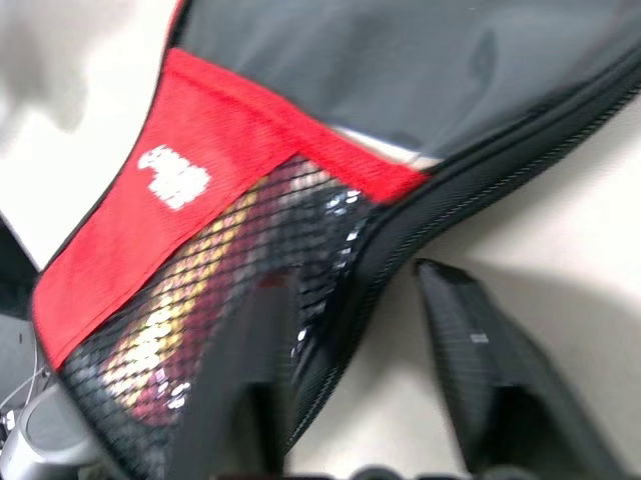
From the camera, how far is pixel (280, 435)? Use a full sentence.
Pixel (280, 435) lies at roughly 2.7 inches from the camera.
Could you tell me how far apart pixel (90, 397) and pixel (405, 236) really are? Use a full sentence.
In the real scene, pixel (90, 397) and pixel (405, 236) are separated by 4.5 inches, point to point.
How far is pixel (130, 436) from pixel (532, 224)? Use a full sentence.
The straight-line distance between pixel (130, 436) and pixel (532, 224) is 5.2 inches.
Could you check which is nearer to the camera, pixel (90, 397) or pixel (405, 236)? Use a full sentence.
In this photo, of pixel (90, 397) and pixel (405, 236), the one closer to the camera is pixel (405, 236).
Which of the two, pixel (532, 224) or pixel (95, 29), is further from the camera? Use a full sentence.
Between pixel (532, 224) and pixel (95, 29), the more distant from the lens is pixel (95, 29).
